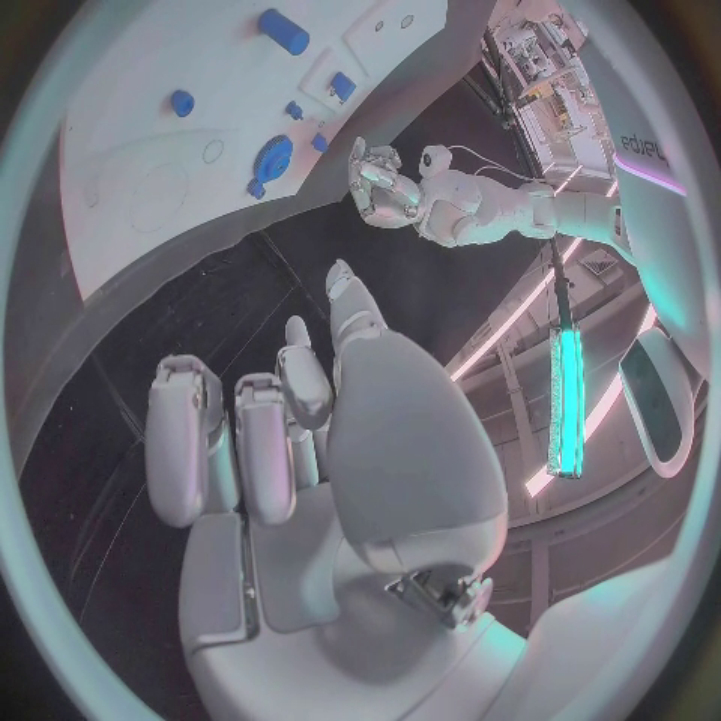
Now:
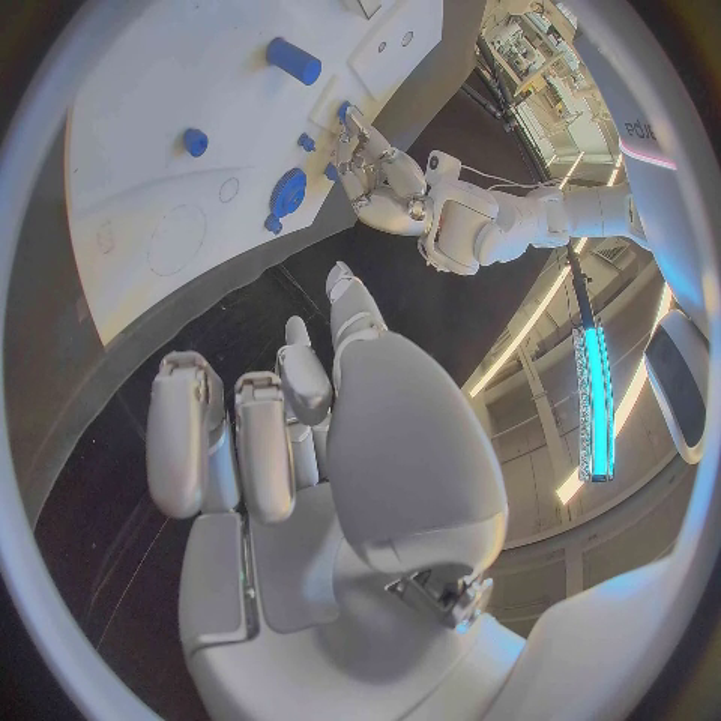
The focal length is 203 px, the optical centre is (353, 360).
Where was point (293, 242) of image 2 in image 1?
[276, 209]
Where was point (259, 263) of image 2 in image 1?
[240, 228]
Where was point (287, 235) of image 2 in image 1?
[270, 201]
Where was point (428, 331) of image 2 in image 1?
[409, 314]
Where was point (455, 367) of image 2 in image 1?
[434, 352]
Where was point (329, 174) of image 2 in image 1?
[317, 145]
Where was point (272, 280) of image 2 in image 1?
[253, 246]
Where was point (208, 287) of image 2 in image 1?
[187, 248]
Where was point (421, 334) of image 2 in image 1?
[401, 316]
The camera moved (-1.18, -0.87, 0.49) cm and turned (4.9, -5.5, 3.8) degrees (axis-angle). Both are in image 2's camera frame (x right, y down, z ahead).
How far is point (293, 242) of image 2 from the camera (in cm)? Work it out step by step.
Match in image 1: (276, 209)
Lens distortion: too large to triangulate
Depth ~ 39.3 cm
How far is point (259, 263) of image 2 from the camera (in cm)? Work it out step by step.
Match in image 1: (240, 228)
Lens distortion: too large to triangulate
Depth ~ 31.9 cm
